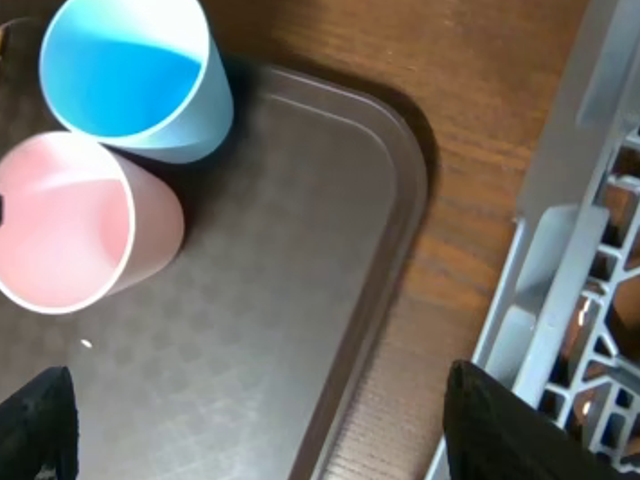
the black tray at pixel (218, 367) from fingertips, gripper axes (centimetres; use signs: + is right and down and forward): (-2.7, 14.0, 17.5)
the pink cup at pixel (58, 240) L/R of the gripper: left
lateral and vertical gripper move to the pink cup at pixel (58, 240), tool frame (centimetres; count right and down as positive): (-9.9, 6.0)
